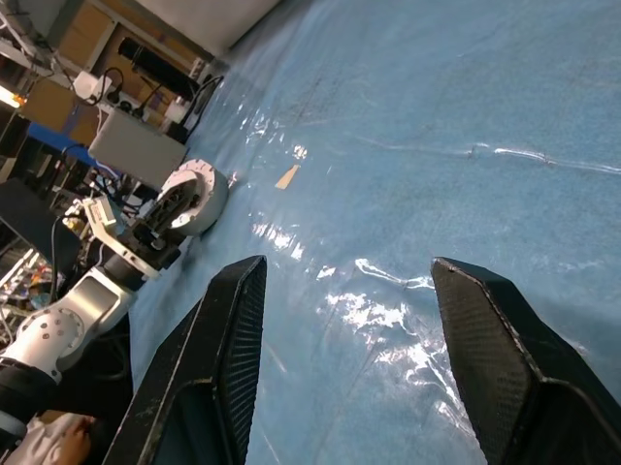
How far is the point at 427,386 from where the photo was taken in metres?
0.14

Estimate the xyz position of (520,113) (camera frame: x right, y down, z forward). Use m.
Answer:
(0.093, -0.053, 0.164)

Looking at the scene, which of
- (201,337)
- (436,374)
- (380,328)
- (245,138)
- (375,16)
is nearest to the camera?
(201,337)

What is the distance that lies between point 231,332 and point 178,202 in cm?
38.8

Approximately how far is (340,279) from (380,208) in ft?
0.15

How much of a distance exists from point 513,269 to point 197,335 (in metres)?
0.12

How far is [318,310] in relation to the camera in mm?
219

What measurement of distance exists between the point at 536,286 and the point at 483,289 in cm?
6.6

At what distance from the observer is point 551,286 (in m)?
0.12

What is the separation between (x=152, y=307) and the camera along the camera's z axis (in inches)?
19.53

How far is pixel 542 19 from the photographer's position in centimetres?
17.8

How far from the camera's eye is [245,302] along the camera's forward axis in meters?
0.08

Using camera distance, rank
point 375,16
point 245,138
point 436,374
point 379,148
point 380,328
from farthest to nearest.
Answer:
1. point 245,138
2. point 375,16
3. point 379,148
4. point 380,328
5. point 436,374

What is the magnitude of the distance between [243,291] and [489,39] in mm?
203

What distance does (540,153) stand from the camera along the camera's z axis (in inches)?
5.83

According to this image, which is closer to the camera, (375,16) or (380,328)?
(380,328)

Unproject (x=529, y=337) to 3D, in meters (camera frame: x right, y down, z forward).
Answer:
(0.038, 0.017, 0.065)

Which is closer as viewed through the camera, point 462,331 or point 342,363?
point 462,331

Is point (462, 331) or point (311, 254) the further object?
point (311, 254)

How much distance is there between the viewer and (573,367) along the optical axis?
0.06 meters

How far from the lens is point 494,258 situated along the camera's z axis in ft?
0.47

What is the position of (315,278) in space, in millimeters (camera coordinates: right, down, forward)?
(7, 26, 235)

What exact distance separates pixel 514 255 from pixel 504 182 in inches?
1.35
